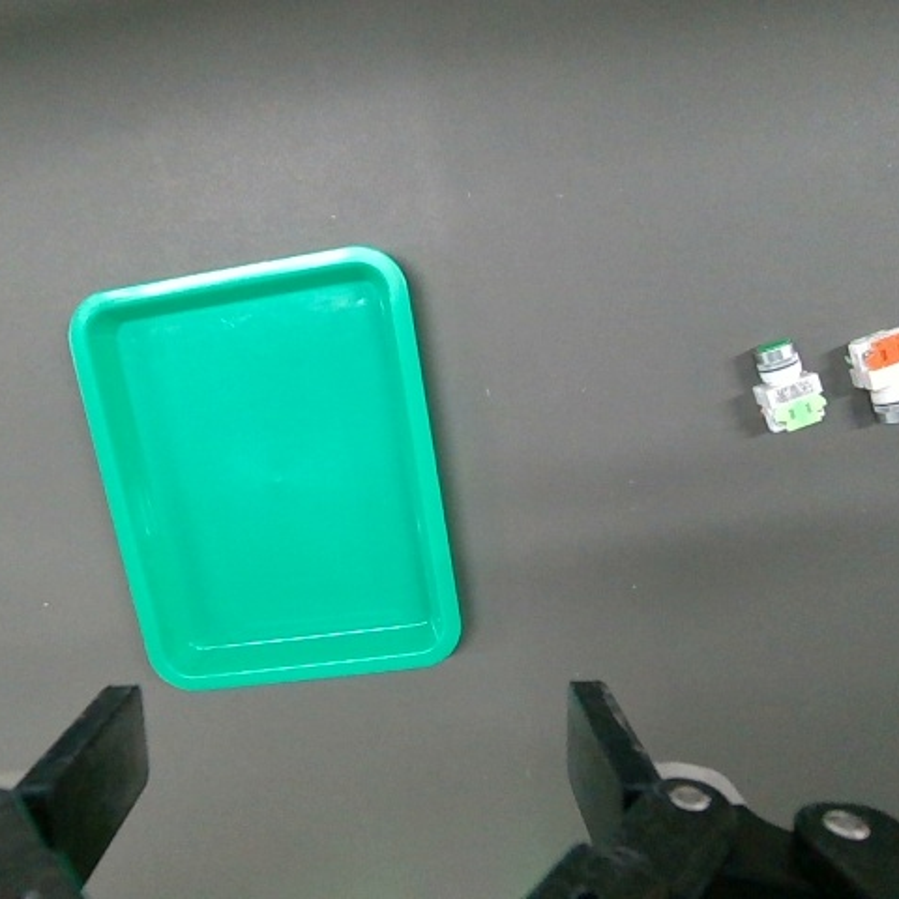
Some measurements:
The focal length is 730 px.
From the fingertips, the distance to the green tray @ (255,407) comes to 17 inches.
